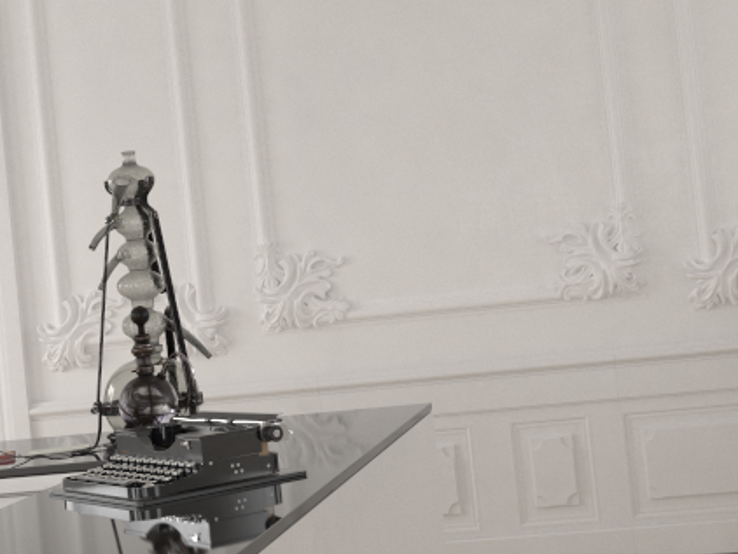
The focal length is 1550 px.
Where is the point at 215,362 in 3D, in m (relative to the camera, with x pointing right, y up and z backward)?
(-0.61, -0.34, -6.24)

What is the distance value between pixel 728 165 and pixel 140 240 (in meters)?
3.09

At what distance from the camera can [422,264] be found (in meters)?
6.08

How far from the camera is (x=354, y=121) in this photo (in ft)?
20.1

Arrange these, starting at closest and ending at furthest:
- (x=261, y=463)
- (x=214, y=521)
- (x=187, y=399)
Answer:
1. (x=214, y=521)
2. (x=261, y=463)
3. (x=187, y=399)

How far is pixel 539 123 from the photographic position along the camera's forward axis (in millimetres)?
5984

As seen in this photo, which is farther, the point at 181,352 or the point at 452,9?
the point at 452,9

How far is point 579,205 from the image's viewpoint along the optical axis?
235 inches

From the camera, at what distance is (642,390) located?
233 inches

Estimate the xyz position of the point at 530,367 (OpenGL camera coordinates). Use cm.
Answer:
(63, -35, -597)

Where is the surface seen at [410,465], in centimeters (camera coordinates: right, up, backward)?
(9, -41, -335)

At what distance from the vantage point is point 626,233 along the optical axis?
591cm

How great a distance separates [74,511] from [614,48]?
388cm

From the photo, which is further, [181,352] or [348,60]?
[348,60]

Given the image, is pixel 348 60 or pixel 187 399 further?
pixel 348 60

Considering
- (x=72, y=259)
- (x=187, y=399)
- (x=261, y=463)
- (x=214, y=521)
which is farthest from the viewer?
(x=72, y=259)

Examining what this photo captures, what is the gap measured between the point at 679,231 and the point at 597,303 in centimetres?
42

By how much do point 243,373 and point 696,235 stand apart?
1.87 meters

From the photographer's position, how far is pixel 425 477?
11.7 feet

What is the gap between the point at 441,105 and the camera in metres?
6.05

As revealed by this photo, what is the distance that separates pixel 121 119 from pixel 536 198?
171 centimetres

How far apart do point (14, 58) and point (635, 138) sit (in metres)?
2.55

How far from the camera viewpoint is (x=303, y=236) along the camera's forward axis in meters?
6.16
